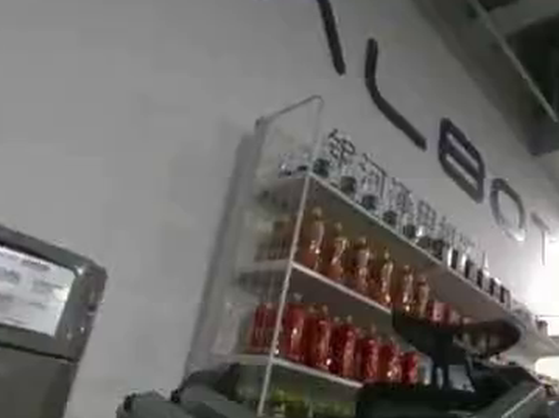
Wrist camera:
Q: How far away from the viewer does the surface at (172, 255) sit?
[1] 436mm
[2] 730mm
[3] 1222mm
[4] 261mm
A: [2]
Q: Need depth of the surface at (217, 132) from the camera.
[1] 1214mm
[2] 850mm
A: [2]
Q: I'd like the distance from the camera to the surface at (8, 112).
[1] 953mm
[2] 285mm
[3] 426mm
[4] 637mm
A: [4]
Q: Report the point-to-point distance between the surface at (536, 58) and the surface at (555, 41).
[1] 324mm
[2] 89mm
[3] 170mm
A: [2]
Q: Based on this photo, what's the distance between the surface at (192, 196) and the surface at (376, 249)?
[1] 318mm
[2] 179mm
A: [1]
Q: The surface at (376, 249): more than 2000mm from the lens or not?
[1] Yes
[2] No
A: [2]
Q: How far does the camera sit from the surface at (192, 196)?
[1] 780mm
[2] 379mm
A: [1]
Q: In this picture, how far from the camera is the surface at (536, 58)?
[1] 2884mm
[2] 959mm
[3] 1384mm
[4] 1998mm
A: [4]
